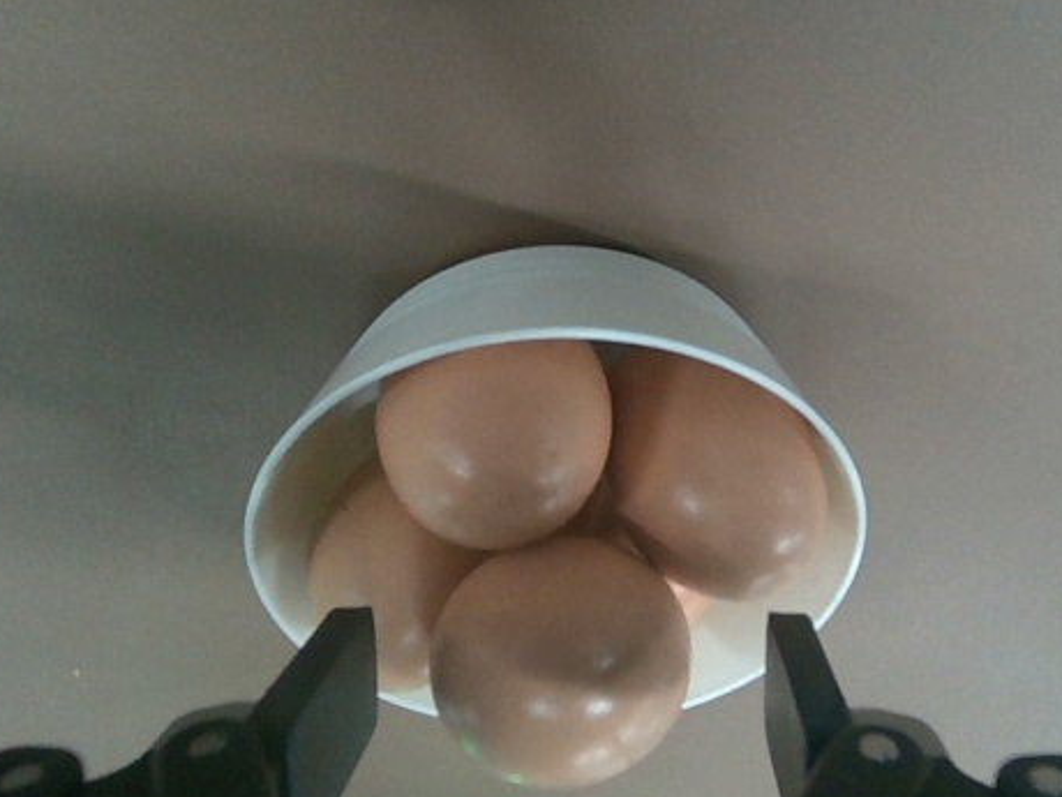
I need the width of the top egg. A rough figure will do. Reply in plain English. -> The real width of the top egg is roughly 4 cm.
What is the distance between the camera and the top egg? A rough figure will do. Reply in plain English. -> The top egg lies at roughly 14 cm from the camera.
